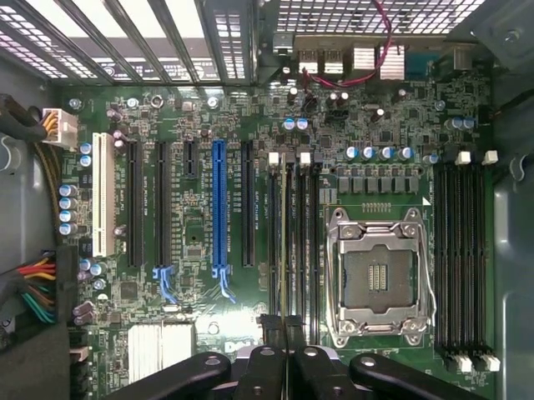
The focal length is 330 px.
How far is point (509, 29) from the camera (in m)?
0.180
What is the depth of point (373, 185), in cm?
23.9
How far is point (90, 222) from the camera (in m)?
0.237
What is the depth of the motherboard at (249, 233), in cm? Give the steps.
True span ≈ 31.4 cm
Opposite edges: (63, 234), (491, 232)
Apparent span = √((491 - 63)² + (234 - 232)²) = 428 px
Depth = focal length × true span / apparent span = 330 × 31.4 / 428 = 24.2 cm
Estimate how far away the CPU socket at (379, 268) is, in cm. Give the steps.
True span ≈ 8.3 cm
Opposite edges: (378, 221), (381, 334)
Apparent span = √((381 - 378)² + (334 - 221)²) = 113 px
Depth = focal length × true span / apparent span = 330 × 8.3 / 113 = 24.2 cm
